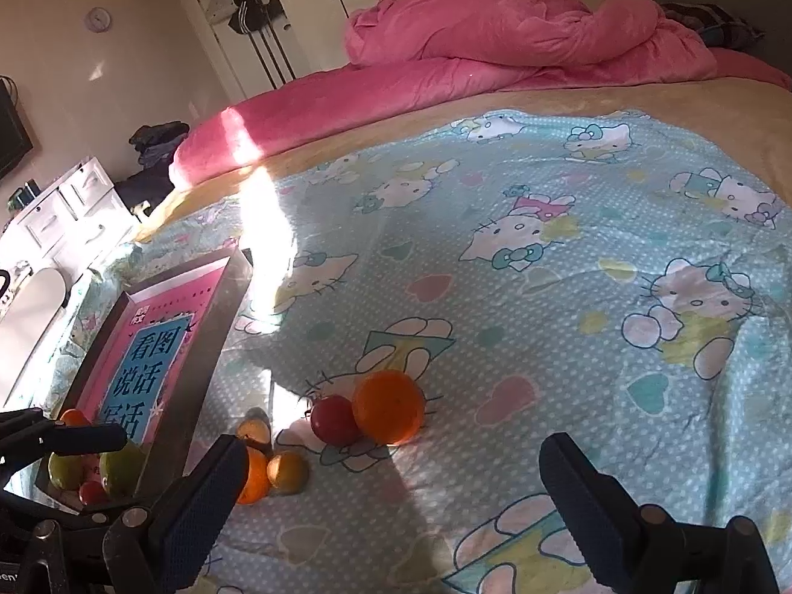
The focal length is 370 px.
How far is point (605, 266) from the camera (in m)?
0.238
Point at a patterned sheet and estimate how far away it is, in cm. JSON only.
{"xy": [596, 278], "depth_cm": 23.2}
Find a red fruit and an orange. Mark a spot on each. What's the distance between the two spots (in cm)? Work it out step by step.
Red fruit: at (332, 415), depth ≈ 21.4 cm
Orange: at (388, 401), depth ≈ 19.9 cm
Difference in the image plane ≈ 3.6 cm
Depth difference = 21.4 − 19.9 = 1.5 cm
Total distance = √(difference in the image plane² + depth difference²) = √(3.6² + 1.5²) = 3.9 cm
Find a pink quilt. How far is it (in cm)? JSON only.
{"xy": [476, 31], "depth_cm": 50.5}
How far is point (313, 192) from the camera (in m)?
0.492
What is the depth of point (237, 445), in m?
0.103
